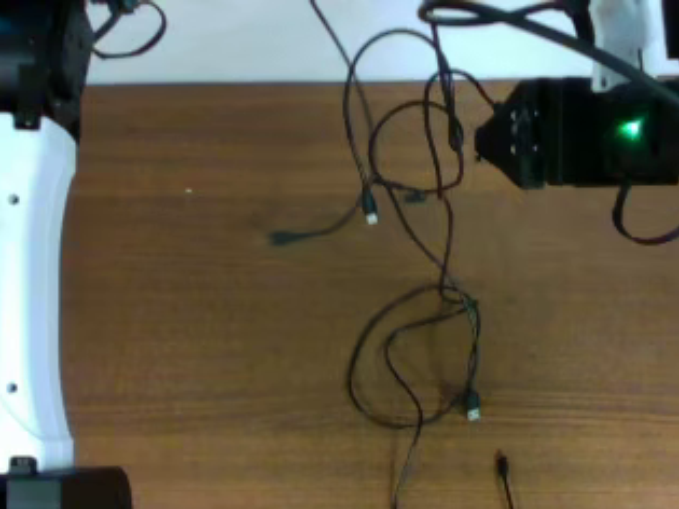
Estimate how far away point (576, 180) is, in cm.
62.1
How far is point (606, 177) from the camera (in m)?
0.636
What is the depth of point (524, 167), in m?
0.632
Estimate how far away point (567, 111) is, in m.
0.608
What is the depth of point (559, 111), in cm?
60.8
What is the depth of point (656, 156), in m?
0.587
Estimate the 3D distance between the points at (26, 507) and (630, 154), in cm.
40.0
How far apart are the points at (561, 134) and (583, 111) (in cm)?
2.3
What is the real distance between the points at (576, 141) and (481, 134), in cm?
9.3
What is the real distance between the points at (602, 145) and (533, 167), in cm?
4.6
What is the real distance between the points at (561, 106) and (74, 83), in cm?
28.6
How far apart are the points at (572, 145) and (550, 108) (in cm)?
2.7
